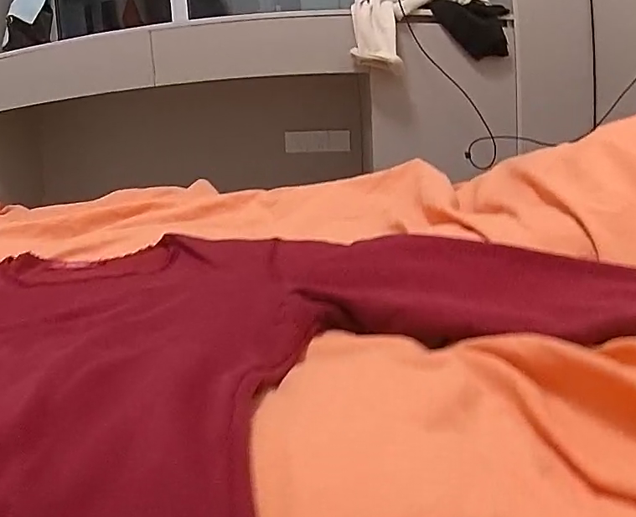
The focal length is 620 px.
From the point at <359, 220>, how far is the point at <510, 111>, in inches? I get 56.3 in.
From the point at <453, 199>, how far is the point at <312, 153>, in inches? I get 73.1 in.
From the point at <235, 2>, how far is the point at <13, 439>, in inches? I get 104.0 in.
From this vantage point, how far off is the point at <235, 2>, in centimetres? About 256.3 cm from the camera.
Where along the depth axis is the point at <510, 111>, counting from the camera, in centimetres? Approximately 187.4 cm.
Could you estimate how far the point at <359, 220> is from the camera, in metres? I'd say 0.638 m.
